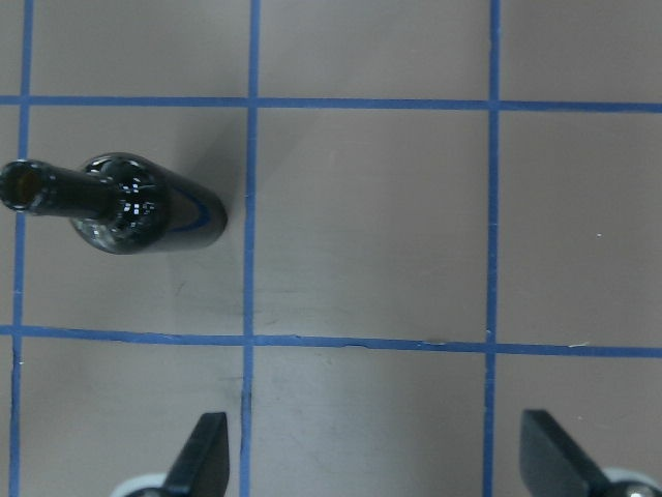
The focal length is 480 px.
Give the depth of the surface at (145, 171) relative to the camera.
roughly 0.330 metres
Give the depth of the surface at (318, 398) relative to the camera.
roughly 0.476 metres
Give the depth of the surface at (561, 472) relative to the camera.
roughly 0.119 metres
